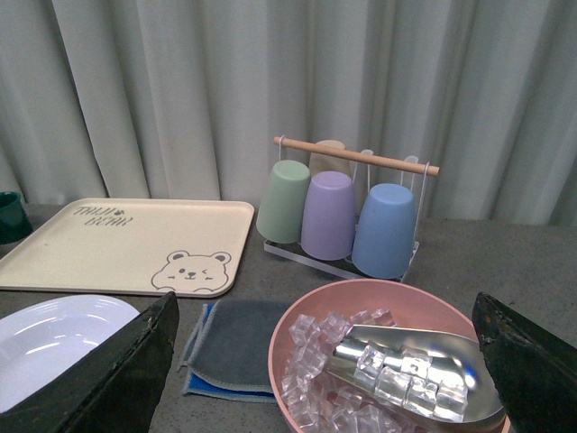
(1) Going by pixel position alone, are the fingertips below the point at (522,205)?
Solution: Yes.
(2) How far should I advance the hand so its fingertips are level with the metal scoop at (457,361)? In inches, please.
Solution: 5.1 inches.
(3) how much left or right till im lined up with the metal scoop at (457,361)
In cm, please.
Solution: 13.6 centimetres to the right.
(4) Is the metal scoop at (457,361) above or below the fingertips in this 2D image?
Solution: Below.
